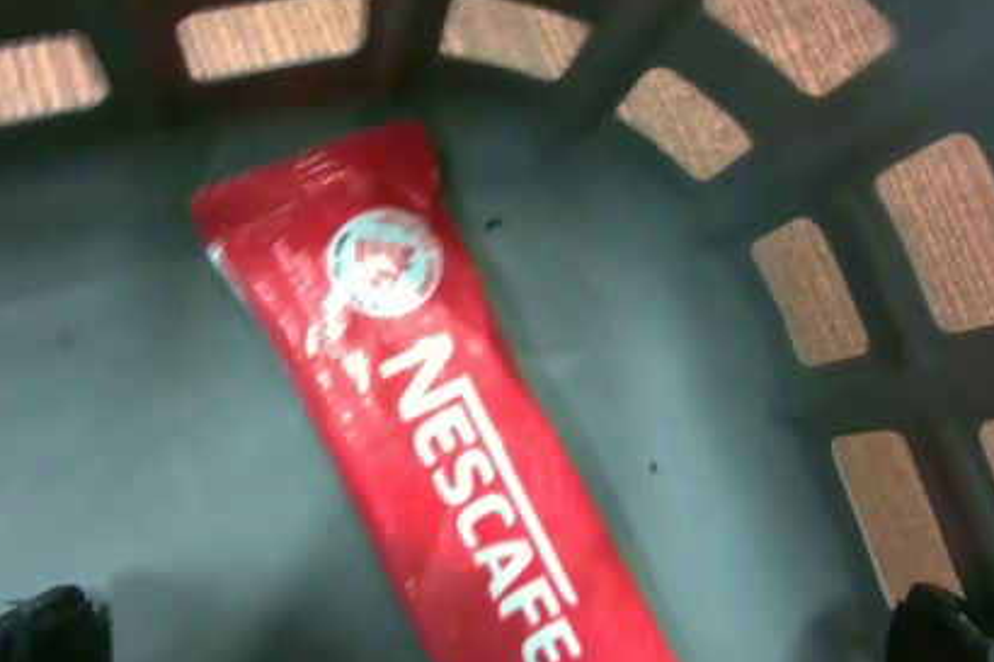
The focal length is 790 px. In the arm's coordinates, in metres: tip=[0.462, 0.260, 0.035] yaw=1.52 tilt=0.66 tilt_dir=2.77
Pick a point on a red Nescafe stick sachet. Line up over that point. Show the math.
Red Nescafe stick sachet: pixel (456, 495)
Going straight down, the gripper lands at: (475, 611)
Offset right in the image ≈ -0.003 m
Offset up in the image ≈ 0.016 m
Image right, in the arm's axes = (cos(yaw), sin(yaw)) = (cos(1.52), sin(1.52)) = (0.051, 0.999)
Image up, in the arm's axes = (-sin(yaw), cos(yaw)) = (-0.999, 0.051)
Move = offset right · image right + offset up · image up = -0.003 · (0.051, 0.999) + 0.016 · (-0.999, 0.051) = (-0.016, -0.002) m
Goal = tip + move = (0.462, 0.260) + (-0.016, -0.002) = (0.446, 0.258) m
Length of the move = √((-0.016)² + (-0.002)²) = 0.016 m
Lined up to begin with (within 0.02 m)? 0.016 < 0.02, so yes
